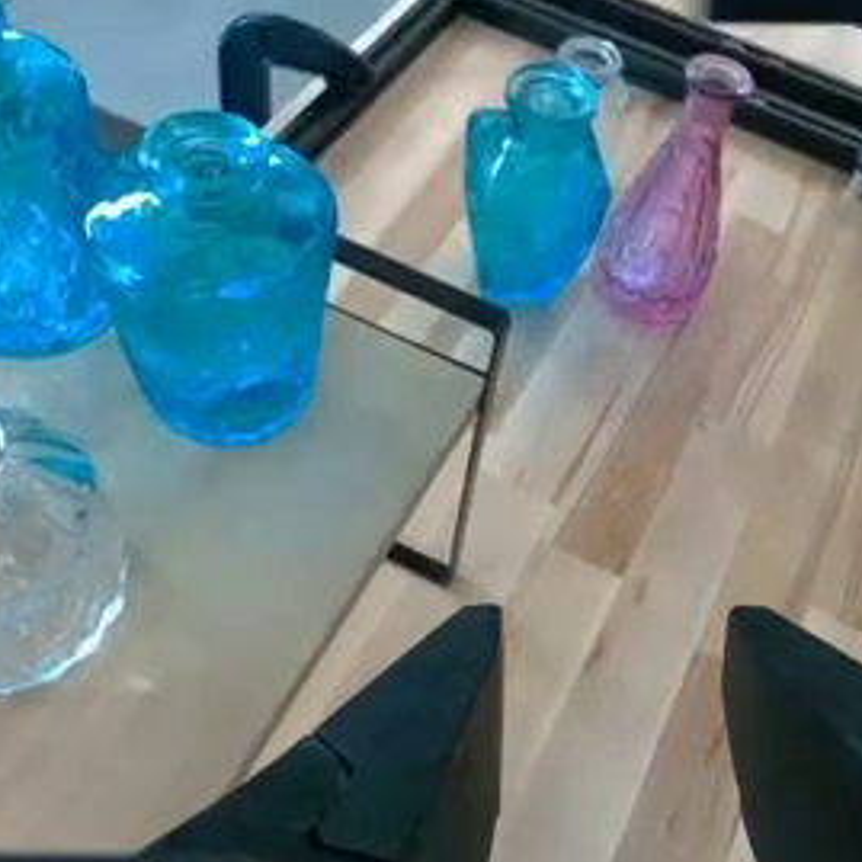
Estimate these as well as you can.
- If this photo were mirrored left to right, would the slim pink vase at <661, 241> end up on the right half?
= no
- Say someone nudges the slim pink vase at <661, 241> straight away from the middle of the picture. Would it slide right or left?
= right
